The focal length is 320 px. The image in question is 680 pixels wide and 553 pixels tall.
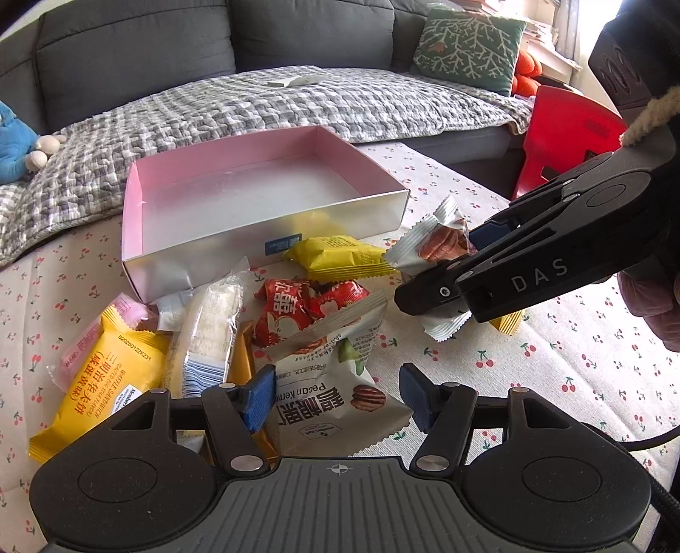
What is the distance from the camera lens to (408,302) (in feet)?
0.543

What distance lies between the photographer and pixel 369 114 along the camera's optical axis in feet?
1.524

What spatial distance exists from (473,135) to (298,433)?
71.5cm

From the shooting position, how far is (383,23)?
81.8cm

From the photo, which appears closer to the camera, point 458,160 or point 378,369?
point 378,369

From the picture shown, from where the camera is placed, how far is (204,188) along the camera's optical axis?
334 millimetres

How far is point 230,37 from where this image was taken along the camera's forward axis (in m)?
0.658

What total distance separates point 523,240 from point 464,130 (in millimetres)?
628

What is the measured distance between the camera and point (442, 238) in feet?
0.521

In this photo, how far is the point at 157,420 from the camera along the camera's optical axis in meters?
0.071

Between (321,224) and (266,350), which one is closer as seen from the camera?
(266,350)

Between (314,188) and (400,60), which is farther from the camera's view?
(400,60)

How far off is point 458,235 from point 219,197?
0.265 metres

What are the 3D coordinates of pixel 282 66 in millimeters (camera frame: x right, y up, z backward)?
(-172, 668, -749)

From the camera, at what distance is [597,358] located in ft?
0.677

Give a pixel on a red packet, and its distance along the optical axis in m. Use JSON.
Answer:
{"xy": [297, 311], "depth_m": 0.189}

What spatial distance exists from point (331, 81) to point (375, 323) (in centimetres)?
59.6

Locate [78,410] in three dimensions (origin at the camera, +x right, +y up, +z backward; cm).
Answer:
(-13.7, -6.1, -11.5)

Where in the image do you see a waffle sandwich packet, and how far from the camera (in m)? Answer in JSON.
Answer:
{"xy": [106, 382], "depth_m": 0.135}
